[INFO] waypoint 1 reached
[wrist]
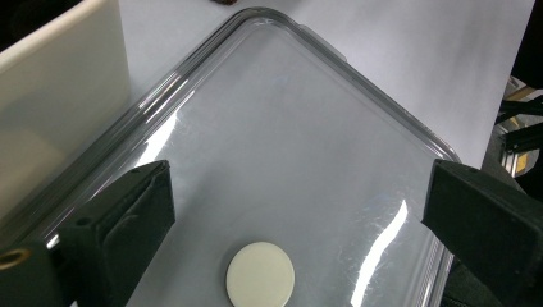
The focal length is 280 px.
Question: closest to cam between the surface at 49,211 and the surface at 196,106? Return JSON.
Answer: {"value": "surface at 49,211"}

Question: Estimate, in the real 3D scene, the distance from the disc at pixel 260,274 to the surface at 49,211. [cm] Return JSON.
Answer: {"value_cm": 10.0}

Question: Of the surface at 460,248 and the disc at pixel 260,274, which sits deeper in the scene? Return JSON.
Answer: {"value": "disc at pixel 260,274"}

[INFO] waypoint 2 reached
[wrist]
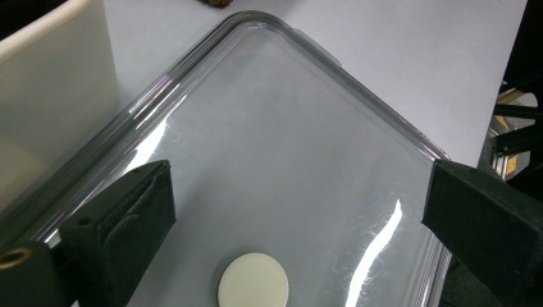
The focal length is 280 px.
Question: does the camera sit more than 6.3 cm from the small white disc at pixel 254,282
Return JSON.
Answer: {"value": true}

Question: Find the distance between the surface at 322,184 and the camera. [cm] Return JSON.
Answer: {"value_cm": 16.8}

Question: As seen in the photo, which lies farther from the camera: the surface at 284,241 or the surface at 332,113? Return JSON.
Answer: {"value": "surface at 332,113"}

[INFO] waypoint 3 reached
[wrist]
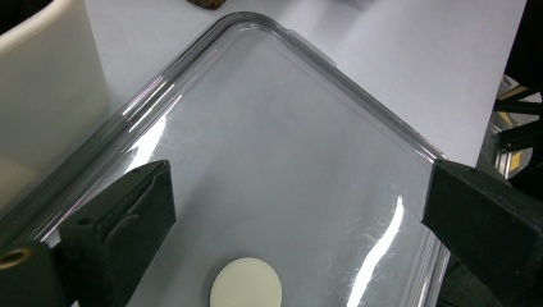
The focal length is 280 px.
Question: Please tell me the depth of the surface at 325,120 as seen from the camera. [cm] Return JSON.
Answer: {"value_cm": 18.2}

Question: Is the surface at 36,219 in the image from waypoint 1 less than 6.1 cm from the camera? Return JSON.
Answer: {"value": false}

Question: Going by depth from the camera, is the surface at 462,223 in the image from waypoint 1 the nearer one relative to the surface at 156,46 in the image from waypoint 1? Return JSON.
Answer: {"value": true}

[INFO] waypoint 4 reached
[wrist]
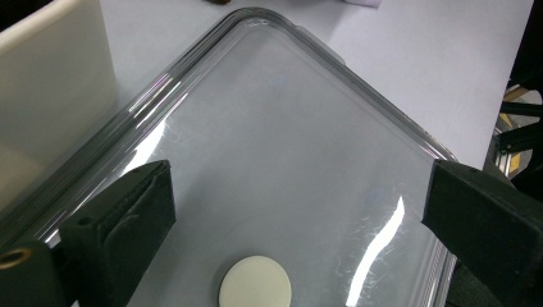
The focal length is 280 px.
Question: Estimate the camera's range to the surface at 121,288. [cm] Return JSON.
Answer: {"value_cm": 6.4}

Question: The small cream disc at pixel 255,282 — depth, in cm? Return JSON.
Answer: {"value_cm": 13.2}

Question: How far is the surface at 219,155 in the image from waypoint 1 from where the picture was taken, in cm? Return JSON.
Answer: {"value_cm": 15.3}

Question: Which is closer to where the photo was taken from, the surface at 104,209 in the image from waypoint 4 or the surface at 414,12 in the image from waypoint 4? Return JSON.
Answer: {"value": "surface at 104,209 in the image from waypoint 4"}

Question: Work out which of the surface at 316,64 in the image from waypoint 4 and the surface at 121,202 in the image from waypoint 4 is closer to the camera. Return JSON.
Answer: {"value": "surface at 121,202 in the image from waypoint 4"}

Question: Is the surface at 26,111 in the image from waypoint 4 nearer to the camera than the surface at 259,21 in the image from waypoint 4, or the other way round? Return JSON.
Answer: {"value": "surface at 26,111 in the image from waypoint 4"}

